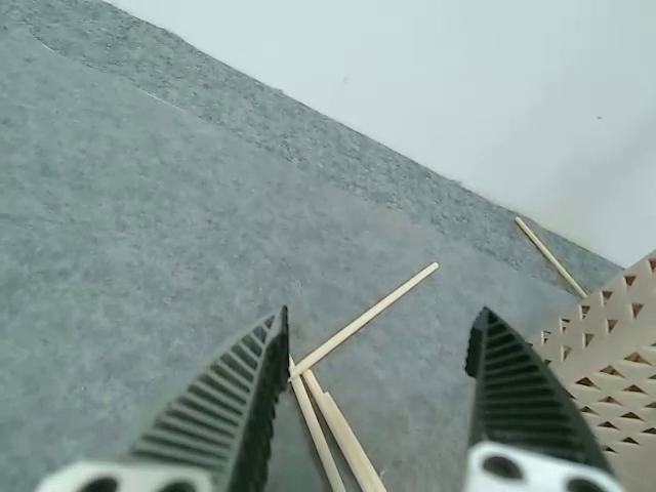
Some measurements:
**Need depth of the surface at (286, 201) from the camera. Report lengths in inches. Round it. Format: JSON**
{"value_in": 11}

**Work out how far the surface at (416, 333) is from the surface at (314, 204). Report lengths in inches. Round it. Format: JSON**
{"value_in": 4}

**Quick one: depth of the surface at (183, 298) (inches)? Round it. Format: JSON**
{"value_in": 8}

